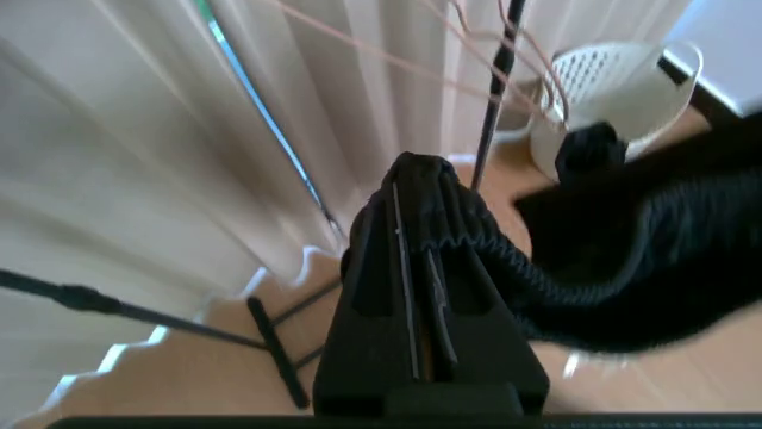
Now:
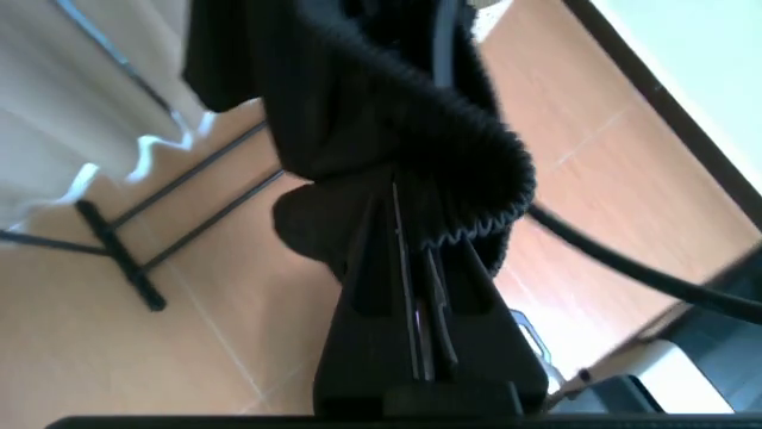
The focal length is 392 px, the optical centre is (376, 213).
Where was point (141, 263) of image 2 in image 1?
[293, 361]
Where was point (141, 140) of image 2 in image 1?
[305, 249]
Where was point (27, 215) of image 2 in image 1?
[209, 305]
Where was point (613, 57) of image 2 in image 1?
out of view
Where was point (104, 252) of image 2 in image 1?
[264, 346]
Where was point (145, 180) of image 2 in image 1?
[303, 285]
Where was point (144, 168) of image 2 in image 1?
[304, 274]
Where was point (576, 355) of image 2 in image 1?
out of view
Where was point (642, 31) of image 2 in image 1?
out of view
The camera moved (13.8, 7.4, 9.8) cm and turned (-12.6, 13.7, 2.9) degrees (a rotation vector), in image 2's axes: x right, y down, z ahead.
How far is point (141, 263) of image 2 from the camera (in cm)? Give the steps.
Same point in image 1: (293, 361)
Lens distortion: small
With the camera's turn undone = (293, 361) rotated by (12.6, -13.7, -2.9) degrees = (202, 282)
Disparity in x = 202 - 141 = 61 px
Pixels from centre = 202 - 376 = -174 px
Depth = (focal length * move right - pixels from centre * move ahead) / disparity = (392 * 13.8 - (-174) * 9.8) / 61 = (5409.6 - (-1705.2)) / 61 = 7114.8 / 61 = 116.6 cm
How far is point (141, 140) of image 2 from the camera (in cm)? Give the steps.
Same point in image 1: (305, 249)
Lens distortion: small
With the camera's turn undone = (305, 249) rotated by (12.6, -13.7, -2.9) degrees = (201, 168)
Disparity in x = 201 - 141 = 60 px
Pixels from centre = 201 - 376 = -175 px
Depth = (focal length * move right - pixels from centre * move ahead) / disparity = (392 * 13.8 - (-175) * 9.8) / 60 = (5409.6 - (-1715)) / 60 = 7124.6 / 60 = 118.7 cm
